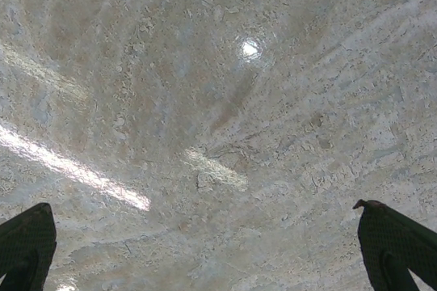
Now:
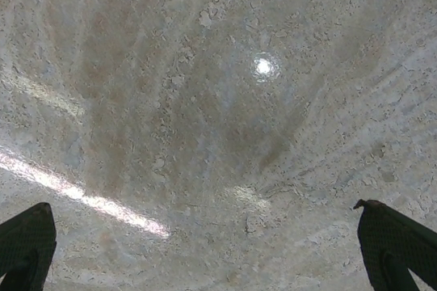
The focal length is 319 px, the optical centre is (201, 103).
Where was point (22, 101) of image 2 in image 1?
out of view
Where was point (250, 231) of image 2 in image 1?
[200, 186]
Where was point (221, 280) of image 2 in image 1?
[174, 228]
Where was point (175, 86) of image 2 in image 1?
[136, 53]
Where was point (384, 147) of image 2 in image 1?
[322, 117]
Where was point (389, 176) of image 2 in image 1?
[326, 143]
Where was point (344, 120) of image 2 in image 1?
[287, 91]
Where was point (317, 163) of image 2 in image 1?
[262, 129]
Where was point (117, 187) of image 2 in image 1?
[81, 141]
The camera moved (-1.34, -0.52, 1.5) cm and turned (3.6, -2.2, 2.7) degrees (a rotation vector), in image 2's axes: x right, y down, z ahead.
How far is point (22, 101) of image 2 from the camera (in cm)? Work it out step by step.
Match in image 1: out of view, so can't triangulate
Depth: about 12.0 cm
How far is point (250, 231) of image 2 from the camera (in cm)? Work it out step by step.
Match in image 1: (200, 186)
Lens distortion: small
Without the rotation = (200, 186) rotated by (-3.6, 2.2, -2.7) degrees = (217, 208)
Shift in x = 217 - 250 = -33 px
Pixels from centre = 217 - 201 = 16 px
Depth = (focal length * move right - pixels from centre * move ahead) / shift = (319 * (-1.34) - 16 * 1.5) / (-33) = (-427.46 - 24) / (-33) = -451.46 / (-33) = 13.7 cm
